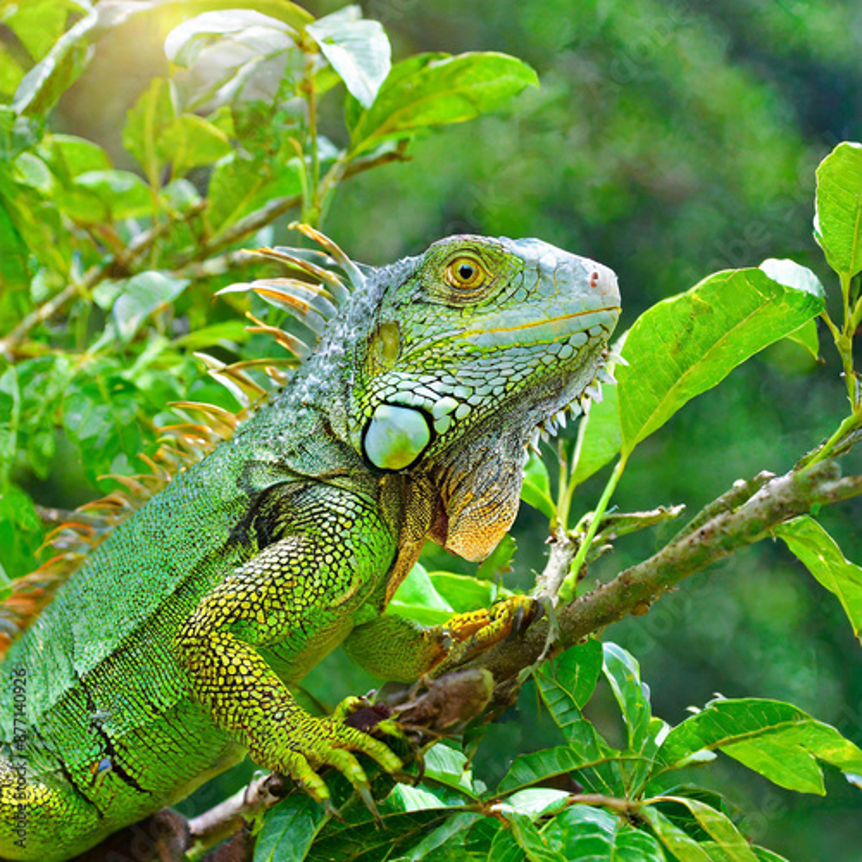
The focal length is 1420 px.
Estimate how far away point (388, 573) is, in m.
0.434
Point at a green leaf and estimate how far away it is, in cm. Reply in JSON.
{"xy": [702, 343], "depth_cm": 39.0}
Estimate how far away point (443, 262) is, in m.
0.422
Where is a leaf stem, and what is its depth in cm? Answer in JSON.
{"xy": [592, 531], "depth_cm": 41.1}
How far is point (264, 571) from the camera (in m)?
0.401
